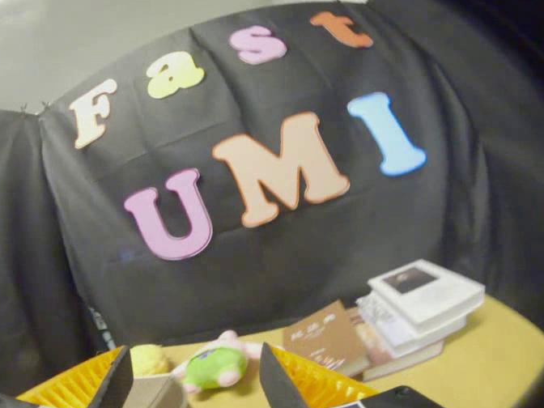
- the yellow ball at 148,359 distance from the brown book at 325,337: 17 inches
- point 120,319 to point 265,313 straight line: 24 inches
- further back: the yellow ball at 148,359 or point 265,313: Point 265,313
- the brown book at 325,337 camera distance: 20 inches
